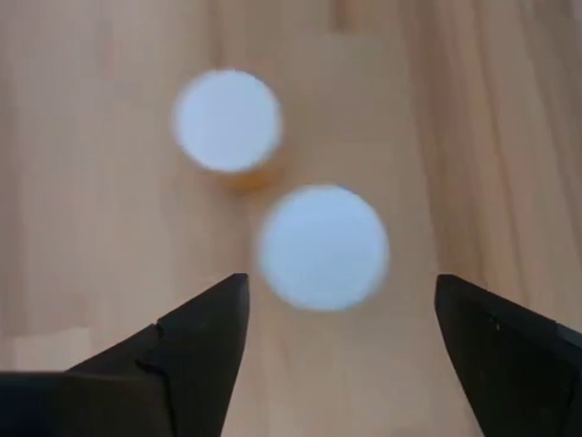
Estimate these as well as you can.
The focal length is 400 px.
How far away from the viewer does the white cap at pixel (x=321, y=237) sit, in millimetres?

137 millimetres, roughly.

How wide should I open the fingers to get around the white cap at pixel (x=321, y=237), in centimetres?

I'd estimate 4.5 centimetres.

